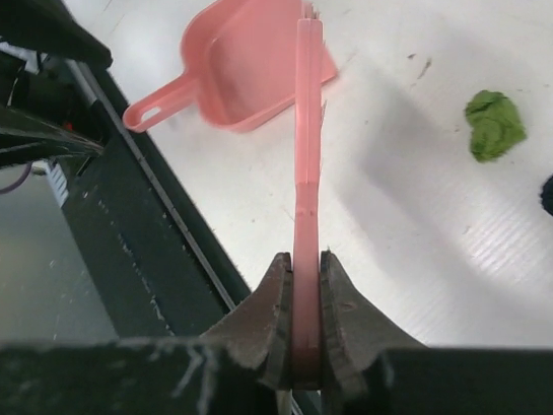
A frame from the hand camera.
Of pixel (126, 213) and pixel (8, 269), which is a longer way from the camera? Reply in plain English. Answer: I think pixel (8, 269).
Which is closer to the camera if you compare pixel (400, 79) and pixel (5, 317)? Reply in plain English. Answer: Pixel (400, 79) is closest.
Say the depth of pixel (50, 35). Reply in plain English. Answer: The depth is 303 millimetres.
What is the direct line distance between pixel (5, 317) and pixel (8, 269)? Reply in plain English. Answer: Just about 63 millimetres.
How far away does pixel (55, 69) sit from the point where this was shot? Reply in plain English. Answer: About 601 millimetres.
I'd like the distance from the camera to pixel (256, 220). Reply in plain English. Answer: 397 millimetres from the camera.
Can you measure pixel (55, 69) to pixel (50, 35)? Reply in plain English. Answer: About 337 millimetres.
